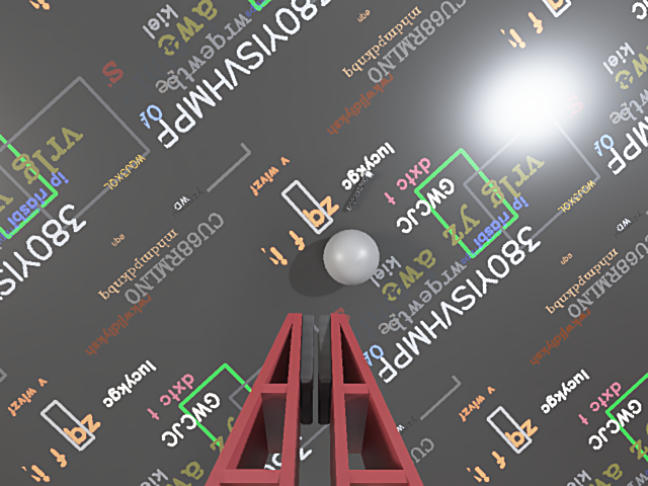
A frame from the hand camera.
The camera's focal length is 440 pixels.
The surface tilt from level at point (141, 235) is 0 deg.
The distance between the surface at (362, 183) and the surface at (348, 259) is 65 millimetres.
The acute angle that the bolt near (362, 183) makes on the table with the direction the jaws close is 61 deg.
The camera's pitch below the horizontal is 84 deg.
